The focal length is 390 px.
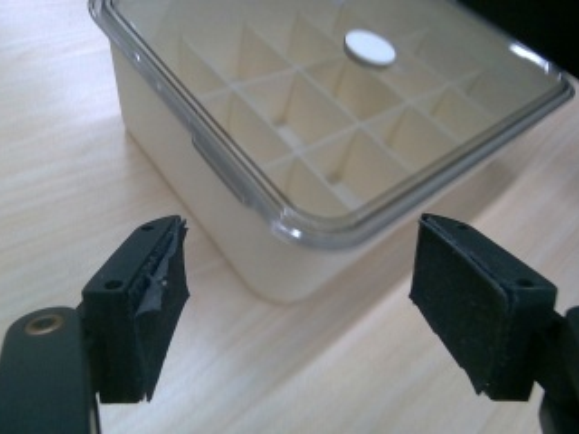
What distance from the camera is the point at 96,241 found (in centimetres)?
21.6

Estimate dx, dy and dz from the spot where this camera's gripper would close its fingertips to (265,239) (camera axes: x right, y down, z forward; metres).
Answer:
(-0.013, 0.003, 0.065)

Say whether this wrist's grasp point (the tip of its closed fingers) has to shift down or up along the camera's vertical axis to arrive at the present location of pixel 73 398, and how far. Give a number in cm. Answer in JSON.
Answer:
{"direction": "down", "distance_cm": 1.6}

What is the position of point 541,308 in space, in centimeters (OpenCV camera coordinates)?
(4.3, 1.6, 6.9)

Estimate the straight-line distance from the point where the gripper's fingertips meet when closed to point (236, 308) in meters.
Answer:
0.116

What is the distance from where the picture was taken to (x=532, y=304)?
0.227 feet

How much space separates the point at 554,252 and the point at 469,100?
135mm

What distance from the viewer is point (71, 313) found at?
0.066 m

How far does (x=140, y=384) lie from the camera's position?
6.9 cm

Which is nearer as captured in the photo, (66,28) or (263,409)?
(263,409)

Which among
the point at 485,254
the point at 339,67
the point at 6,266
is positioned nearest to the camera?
the point at 485,254

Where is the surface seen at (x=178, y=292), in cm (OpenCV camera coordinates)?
(-2.7, 1.8, 9.3)

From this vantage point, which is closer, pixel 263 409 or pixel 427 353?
pixel 263 409

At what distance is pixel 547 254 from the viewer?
314mm

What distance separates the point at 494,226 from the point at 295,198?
17.5 centimetres

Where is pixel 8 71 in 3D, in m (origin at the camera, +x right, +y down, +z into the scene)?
(-0.206, -0.107, 0.272)

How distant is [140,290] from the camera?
0.233ft

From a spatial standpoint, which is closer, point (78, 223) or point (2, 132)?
point (78, 223)

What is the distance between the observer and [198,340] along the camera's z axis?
0.661 feet

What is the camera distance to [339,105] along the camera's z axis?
0.265 meters

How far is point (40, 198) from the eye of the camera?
222mm

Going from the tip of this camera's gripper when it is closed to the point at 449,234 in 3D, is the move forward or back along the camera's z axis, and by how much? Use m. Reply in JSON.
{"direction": "back", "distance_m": 0.024}

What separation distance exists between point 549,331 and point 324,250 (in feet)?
0.304

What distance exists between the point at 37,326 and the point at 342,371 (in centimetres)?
17.8

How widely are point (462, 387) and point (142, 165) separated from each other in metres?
0.237

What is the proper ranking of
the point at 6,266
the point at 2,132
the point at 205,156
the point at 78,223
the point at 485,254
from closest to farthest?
the point at 485,254, the point at 205,156, the point at 6,266, the point at 78,223, the point at 2,132
